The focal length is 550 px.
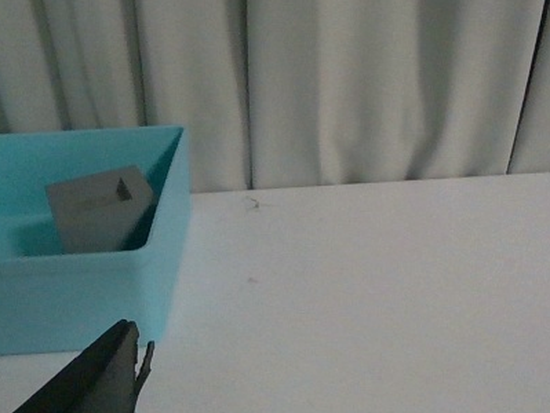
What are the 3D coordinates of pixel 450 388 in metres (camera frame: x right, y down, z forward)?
(0.132, 0.138, 0.409)

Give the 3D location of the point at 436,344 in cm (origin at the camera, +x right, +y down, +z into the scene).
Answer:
(13.3, 11.4, 44.7)

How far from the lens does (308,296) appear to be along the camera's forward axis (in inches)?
19.95

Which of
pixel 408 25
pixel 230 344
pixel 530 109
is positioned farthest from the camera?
pixel 530 109

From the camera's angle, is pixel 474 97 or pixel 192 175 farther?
pixel 192 175

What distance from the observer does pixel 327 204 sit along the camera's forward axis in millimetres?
642

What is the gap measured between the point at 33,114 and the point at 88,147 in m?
0.070

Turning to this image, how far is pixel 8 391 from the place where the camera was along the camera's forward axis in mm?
431

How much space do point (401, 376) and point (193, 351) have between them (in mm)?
169

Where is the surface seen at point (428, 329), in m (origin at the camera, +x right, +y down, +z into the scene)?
(0.130, 0.105, 0.463)

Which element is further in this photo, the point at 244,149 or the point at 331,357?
the point at 244,149

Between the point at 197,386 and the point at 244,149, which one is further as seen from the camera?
the point at 244,149

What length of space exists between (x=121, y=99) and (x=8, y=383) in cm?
30.6

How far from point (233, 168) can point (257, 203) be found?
53mm

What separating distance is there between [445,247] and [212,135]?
28.8cm

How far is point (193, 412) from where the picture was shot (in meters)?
0.405

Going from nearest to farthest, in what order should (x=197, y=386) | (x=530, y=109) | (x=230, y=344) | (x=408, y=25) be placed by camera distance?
(x=197, y=386)
(x=230, y=344)
(x=408, y=25)
(x=530, y=109)

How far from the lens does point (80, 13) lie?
1.773 ft

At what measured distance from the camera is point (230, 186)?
0.682m

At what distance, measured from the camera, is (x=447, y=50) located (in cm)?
58.5

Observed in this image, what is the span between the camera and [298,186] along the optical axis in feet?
2.229

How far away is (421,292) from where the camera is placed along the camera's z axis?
19.86 inches

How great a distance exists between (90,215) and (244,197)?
22.3cm
